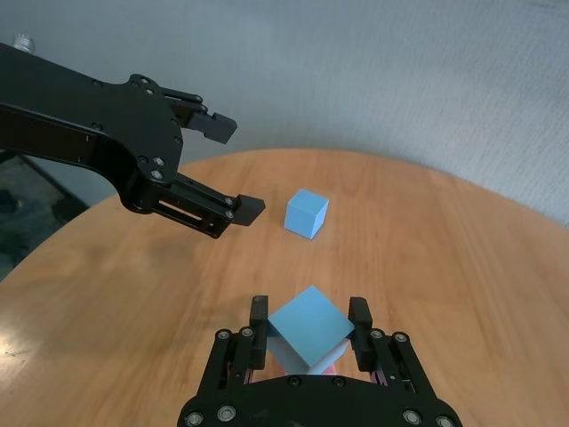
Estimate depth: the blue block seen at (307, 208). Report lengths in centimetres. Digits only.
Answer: 32.1
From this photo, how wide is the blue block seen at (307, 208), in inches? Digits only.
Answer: 1.5
